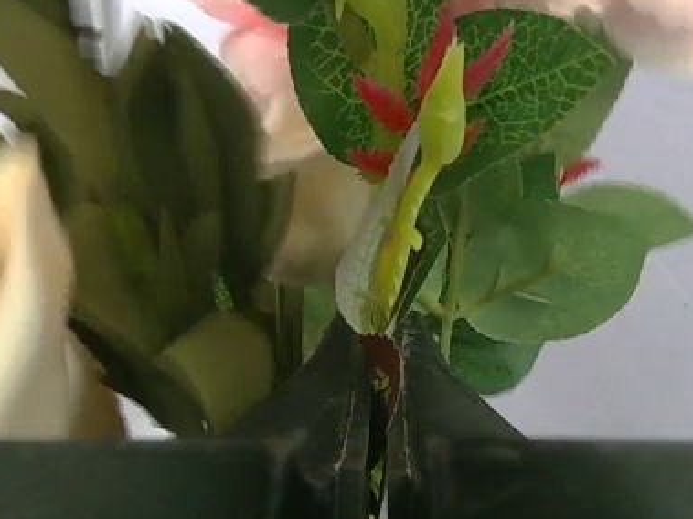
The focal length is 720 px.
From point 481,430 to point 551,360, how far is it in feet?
1.222

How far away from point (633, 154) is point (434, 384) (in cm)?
27.7

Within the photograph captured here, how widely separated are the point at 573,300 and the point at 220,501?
133mm

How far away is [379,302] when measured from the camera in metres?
0.123

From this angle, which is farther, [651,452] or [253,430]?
[253,430]

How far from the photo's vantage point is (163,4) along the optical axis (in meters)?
0.398

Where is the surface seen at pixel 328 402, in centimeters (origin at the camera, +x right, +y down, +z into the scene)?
(-0.2, 1.9, 9.4)

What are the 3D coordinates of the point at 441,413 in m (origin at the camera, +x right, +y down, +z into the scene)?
(0.012, 0.019, 0.089)

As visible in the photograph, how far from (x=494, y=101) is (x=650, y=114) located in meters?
0.240

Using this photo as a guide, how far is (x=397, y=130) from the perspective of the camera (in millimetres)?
112

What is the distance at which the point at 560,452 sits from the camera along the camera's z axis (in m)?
0.034

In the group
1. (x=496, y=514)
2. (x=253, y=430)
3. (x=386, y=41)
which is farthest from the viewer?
(x=386, y=41)

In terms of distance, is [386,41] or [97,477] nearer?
[97,477]

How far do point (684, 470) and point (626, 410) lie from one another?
0.388 metres

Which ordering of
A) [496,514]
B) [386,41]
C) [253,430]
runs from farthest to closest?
[386,41] > [253,430] > [496,514]

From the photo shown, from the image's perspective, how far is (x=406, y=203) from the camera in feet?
0.367

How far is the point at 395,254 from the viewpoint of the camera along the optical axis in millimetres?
117

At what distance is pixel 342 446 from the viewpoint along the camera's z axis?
0.258 feet

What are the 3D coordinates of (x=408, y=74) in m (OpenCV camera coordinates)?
(0.010, -0.029, 0.110)

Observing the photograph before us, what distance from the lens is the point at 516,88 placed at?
115 mm

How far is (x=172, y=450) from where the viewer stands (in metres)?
0.036
